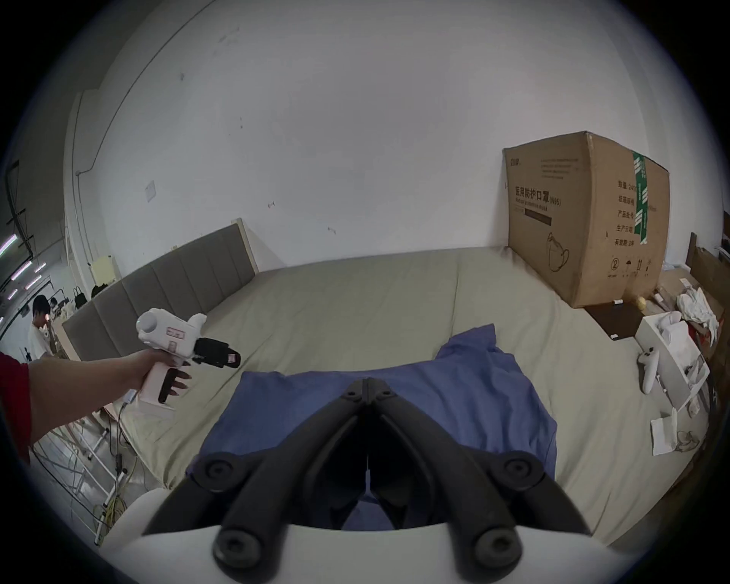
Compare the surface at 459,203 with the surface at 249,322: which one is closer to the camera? The surface at 249,322
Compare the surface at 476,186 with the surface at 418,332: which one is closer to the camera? The surface at 418,332
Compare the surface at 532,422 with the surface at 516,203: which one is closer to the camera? The surface at 532,422
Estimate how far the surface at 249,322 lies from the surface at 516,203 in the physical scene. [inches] 48 inches
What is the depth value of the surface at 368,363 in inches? 18 inches
